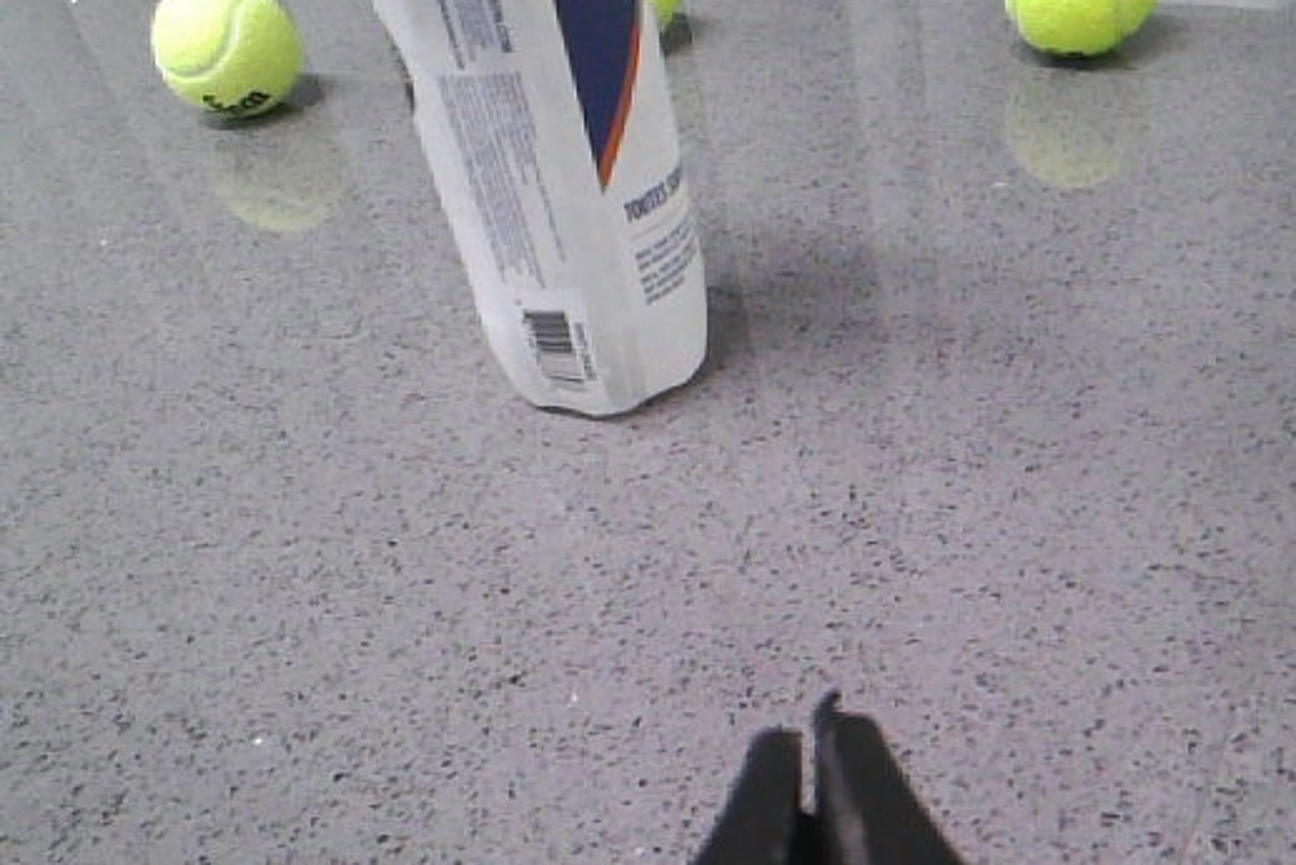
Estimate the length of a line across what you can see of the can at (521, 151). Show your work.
Actual span ≈ 6.9 cm
Edges: (431, 172), (673, 117)
Span in the image = √((673 − 431)² + (172 − 117)²) = 248 px
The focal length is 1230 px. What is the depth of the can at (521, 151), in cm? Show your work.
Depth = focal length × actual span / span in the image = 1230 × 6.9 / 248 = 34.2 cm
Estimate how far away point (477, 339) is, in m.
0.445
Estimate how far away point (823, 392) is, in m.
0.396
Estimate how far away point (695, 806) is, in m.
0.282
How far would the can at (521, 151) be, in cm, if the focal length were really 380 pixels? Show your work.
Depth = focal length × actual span / span in the image = 380 × 6.9 / 248 = 10.6 cm
